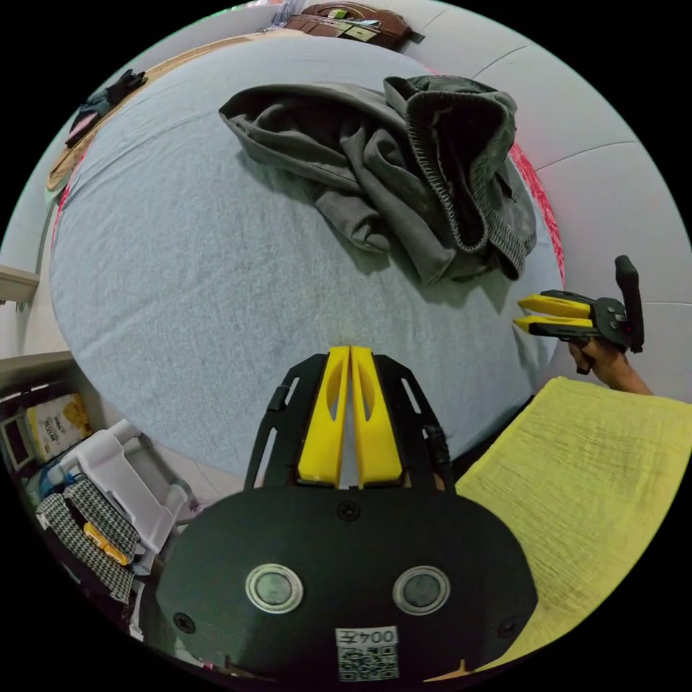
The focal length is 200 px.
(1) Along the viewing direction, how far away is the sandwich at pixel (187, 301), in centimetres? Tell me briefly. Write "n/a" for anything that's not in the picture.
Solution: n/a
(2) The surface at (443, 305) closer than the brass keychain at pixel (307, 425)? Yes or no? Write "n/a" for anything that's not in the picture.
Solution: n/a
(3) How distant is the pale blue sheet at pixel (180, 274) from the surface at (458, 410), in centimetres? Tell me briefly. Write "n/a" for anything that's not in the picture.
Solution: Just about 34.7 cm.
(4) i need the depth for the surface at (511, 405)
Answer in centimetres. Tell me briefly.
Solution: Roughly 29.4 cm.
